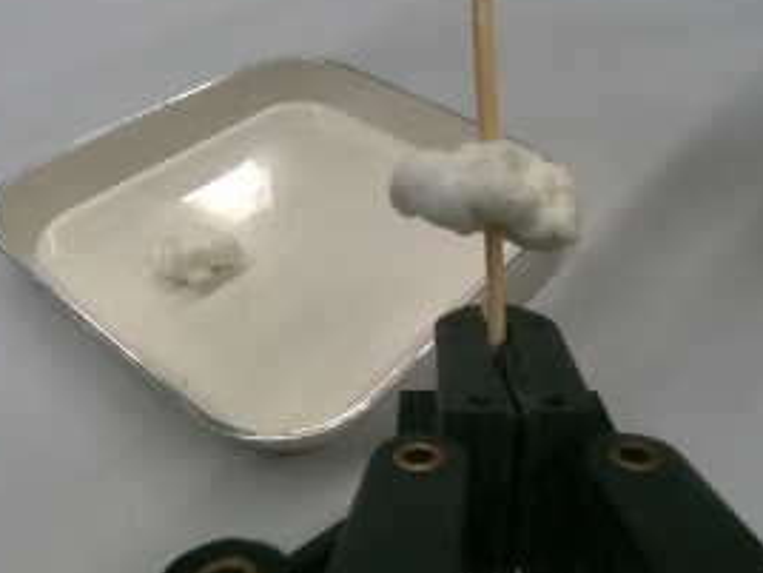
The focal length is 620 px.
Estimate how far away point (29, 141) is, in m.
0.248
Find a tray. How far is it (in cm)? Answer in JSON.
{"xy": [277, 346], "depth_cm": 18.3}
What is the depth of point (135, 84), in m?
0.281
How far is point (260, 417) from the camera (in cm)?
16.7
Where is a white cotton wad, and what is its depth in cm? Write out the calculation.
Position in the image: (195, 249)
Opposite edges: (156, 242), (230, 264)
Span in the image = √((230 − 156)² + (264 − 242)²) = 77 px
Actual span ≈ 2.3 cm
Distance = focal length × actual span / span in the image = 620 × 2.3 / 77 = 18.5 cm
